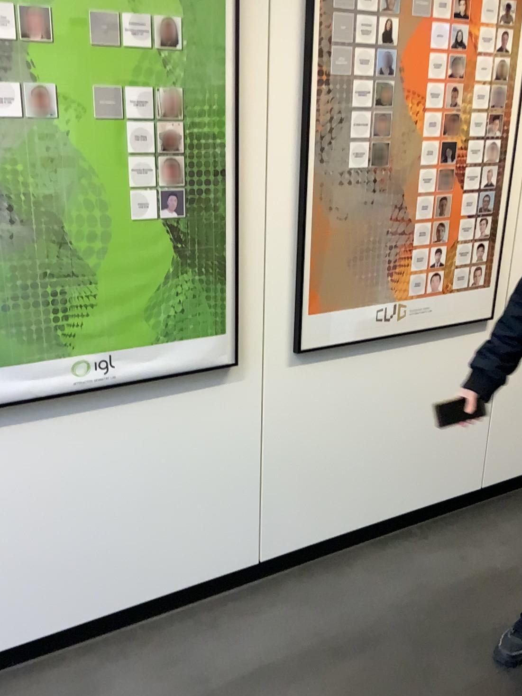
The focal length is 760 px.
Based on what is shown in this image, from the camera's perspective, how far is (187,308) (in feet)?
7.26

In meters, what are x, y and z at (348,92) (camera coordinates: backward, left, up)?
(-2.31, -0.26, 0.77)

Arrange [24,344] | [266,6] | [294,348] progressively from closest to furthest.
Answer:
[24,344]
[266,6]
[294,348]

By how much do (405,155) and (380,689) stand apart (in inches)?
65.2

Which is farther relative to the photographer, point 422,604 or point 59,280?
point 422,604

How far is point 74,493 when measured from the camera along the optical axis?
2.20 m

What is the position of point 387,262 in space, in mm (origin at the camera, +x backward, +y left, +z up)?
(-2564, -426, 288)

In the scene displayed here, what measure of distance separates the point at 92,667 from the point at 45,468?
0.63 meters

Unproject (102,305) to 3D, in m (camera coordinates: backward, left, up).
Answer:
(-2.07, 0.43, 0.12)

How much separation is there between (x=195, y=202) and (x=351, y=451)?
3.67 feet

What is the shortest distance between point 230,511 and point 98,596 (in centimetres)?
50

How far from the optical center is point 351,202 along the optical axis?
7.93 feet

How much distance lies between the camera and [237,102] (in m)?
2.14

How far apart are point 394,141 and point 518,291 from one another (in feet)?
2.24

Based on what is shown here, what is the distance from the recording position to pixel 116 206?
2024 mm

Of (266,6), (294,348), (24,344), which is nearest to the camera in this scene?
(24,344)

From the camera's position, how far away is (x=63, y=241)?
1965 millimetres

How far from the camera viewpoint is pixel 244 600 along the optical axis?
2558 mm

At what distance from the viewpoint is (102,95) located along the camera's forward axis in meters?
1.93

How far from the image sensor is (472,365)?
2.17m

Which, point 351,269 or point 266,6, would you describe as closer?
point 266,6

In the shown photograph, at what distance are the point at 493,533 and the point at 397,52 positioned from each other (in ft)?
6.11

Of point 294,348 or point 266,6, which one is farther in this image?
point 294,348
